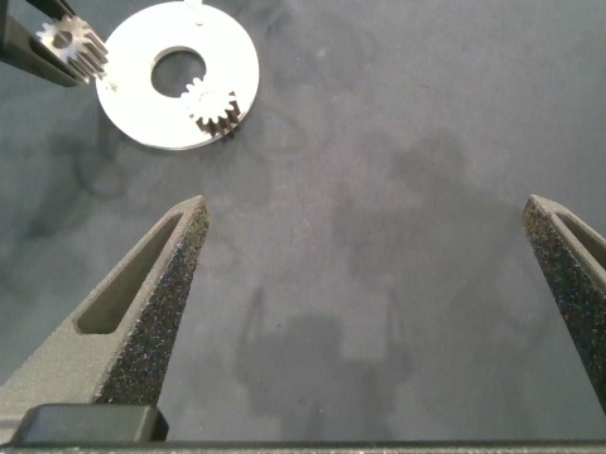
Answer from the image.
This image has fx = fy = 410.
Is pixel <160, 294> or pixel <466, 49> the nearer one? Pixel <160, 294>.
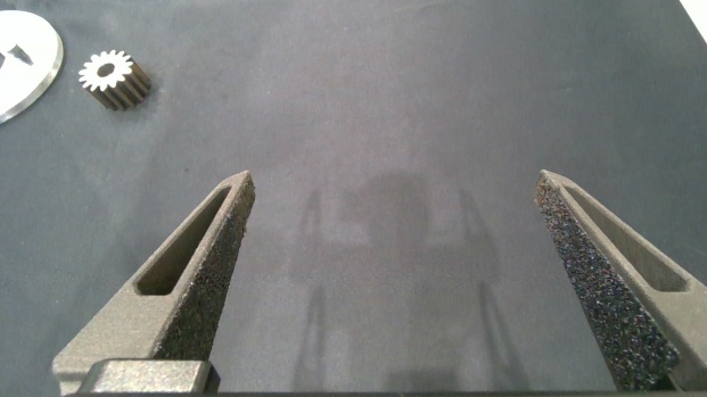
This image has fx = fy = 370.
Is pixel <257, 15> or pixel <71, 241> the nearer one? Pixel <71, 241>.
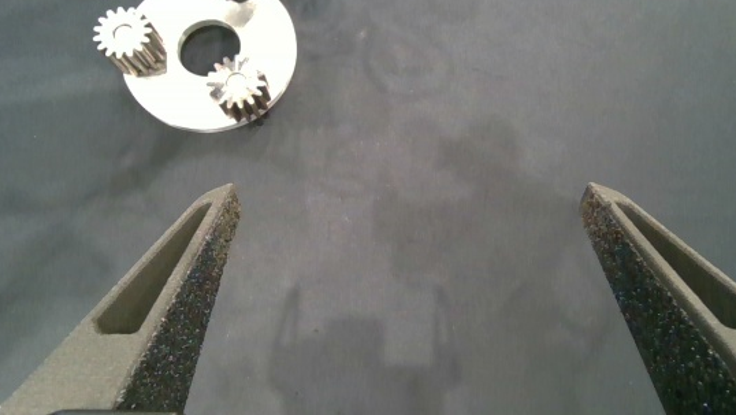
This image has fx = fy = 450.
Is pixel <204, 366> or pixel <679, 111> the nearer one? Pixel <204, 366>.
